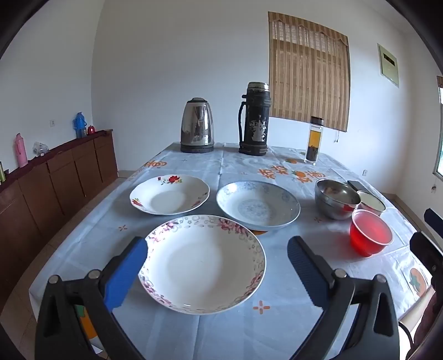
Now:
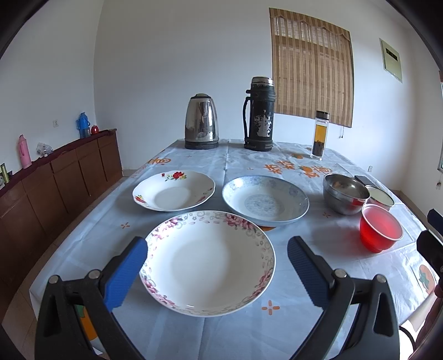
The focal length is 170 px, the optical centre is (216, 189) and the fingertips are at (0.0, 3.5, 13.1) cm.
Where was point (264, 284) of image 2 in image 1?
[255, 285]
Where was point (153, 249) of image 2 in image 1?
[151, 251]
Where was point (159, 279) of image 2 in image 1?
[156, 279]
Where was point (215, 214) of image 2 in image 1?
[210, 219]
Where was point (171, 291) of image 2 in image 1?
[167, 290]
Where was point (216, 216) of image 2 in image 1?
[210, 221]
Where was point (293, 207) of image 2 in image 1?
[285, 212]
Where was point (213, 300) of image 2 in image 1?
[208, 299]
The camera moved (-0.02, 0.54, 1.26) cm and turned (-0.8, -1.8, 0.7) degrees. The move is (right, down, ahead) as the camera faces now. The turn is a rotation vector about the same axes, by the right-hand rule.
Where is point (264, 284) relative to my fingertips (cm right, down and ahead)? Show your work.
Match in image 1: (255, 285)
Lens distortion: too large to triangulate
Depth by eye ~ 16.0 cm
Right of the camera ~ 5.3 cm
Down from the camera ~ 10.4 cm
Offset = (right, down, depth) - fingertips = (5.3, 10.4, 16.0) - (0.0, 3.5, 13.1) = (5.3, 6.9, 2.9) cm
Would the fingertips close on that exact spot? no
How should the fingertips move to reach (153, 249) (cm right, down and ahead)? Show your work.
Match in image 1: (151, 251)
Lens distortion: too large to triangulate
Depth by eye ~ 21.7 cm
Right of the camera ~ -8.8 cm
Down from the camera ~ 8.5 cm
Offset = (right, down, depth) - fingertips = (-8.8, 8.5, 21.7) - (0.0, 3.5, 13.1) = (-8.8, 5.0, 8.6) cm
Would the fingertips close on that exact spot? no
